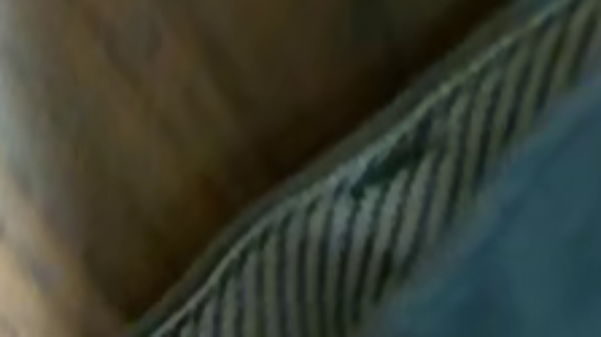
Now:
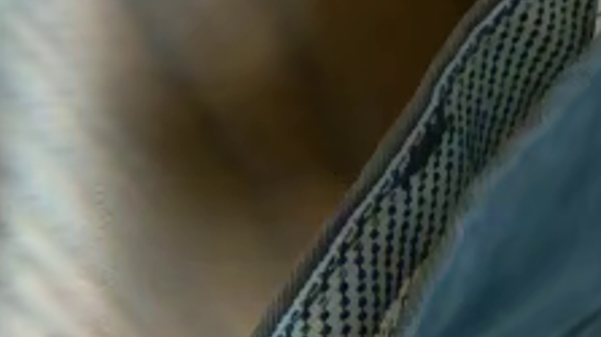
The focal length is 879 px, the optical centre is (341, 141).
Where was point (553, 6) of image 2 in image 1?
moved
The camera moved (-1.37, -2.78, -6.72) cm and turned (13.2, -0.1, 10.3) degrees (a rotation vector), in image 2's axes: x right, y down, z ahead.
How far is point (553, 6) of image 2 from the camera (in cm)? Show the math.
Same point in image 1: it moved, so can't triangulate
Depth by eye ≈ 11.2 cm
